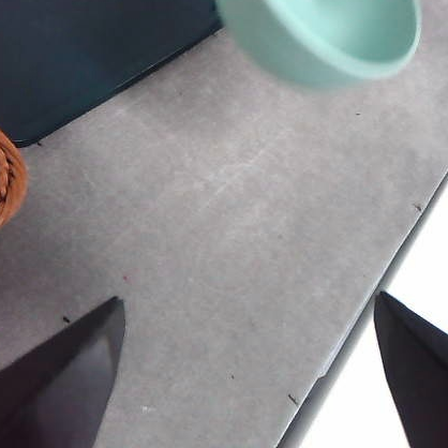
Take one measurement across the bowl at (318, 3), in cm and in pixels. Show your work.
Real size ≈ 13.7 cm
Edge pixels: (219, 11), (420, 11)
Size in the image = 420 − 219 = 201 px
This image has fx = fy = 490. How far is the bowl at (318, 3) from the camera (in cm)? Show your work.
Distance = focal length × real size ÷ size in the image = 490 × 13.7 ÷ 201 = 33.4 cm
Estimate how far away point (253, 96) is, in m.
0.432
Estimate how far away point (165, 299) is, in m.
0.327
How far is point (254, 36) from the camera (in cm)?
28.9
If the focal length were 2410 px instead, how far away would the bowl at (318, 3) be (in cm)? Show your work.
Distance = focal length × real size ÷ size in the image = 2410 × 13.7 ÷ 201 = 164.3 cm
